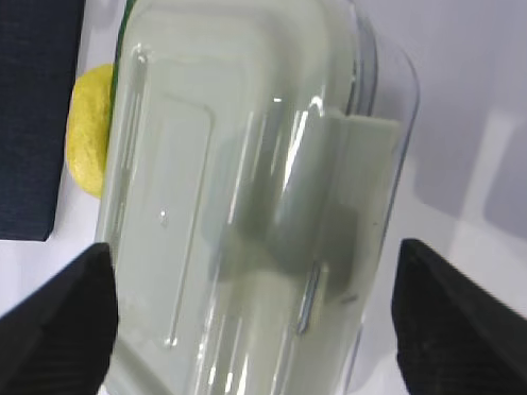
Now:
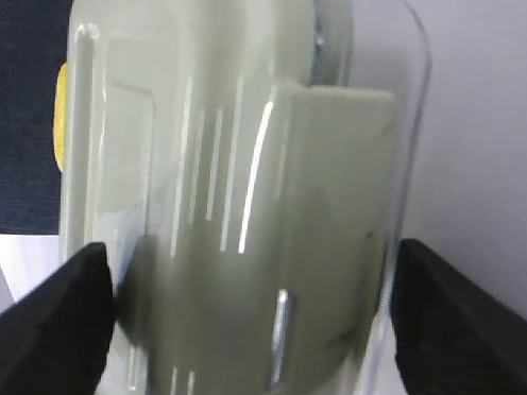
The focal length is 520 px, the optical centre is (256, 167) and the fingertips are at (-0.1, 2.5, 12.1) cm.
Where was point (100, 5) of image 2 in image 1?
[158, 32]
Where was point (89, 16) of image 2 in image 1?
[146, 39]
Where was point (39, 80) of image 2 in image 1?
[36, 94]
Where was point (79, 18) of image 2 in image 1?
[135, 39]
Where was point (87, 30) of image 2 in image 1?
[142, 50]
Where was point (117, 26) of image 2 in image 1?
[178, 51]
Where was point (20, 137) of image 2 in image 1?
[15, 146]
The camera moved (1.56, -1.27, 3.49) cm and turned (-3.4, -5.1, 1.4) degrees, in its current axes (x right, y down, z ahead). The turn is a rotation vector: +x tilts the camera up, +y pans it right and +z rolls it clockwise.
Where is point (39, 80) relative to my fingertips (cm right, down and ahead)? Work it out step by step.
In image 1: (36, 94)
Lens distortion: small
Without the rotation = (36, 94) rotated by (3.4, 5.1, -1.4) degrees = (85, 70)
Shift in x = 85 - 39 = 46 px
Pixels from centre = 85 - 256 = -171 px
Depth = (focal length * move right - pixels from centre * move ahead) / shift = (520 * 1.56 - (-171) * 3.49) / 46 = (811.2 - (-596.79)) / 46 = 1407.99 / 46 = 30.6 cm
Right of the camera = (x - centre x) * depth / focal length = (39 - 256) * 30.6 / 520 = -12.8 cm
Down from the camera = (y - centre y) * depth / focal length = (80 - 167) * 30.6 / 520 = -5.1 cm
From the fingertips = (right, down, depth) - fingertips = (-12.8, -5.1, 30.6) - (-0.1, 2.5, 12.1) = (-12.7, -7.6, 18.5) cm
Between the fingers? no
